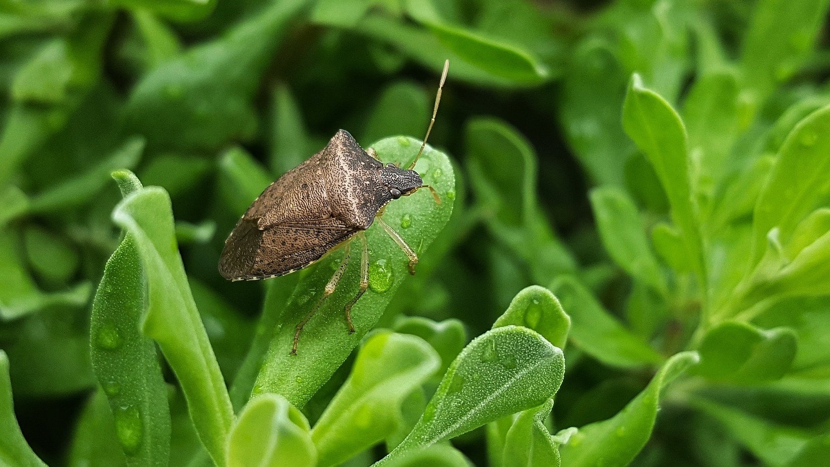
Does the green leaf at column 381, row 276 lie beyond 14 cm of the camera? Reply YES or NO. NO
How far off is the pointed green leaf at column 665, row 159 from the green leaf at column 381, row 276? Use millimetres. 18 mm
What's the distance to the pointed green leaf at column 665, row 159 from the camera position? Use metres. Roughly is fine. 0.07 m
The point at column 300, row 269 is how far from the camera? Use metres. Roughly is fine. 0.07 m
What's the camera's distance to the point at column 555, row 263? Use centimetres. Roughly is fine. 8 cm
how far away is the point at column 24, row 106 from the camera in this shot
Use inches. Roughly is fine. 3 in
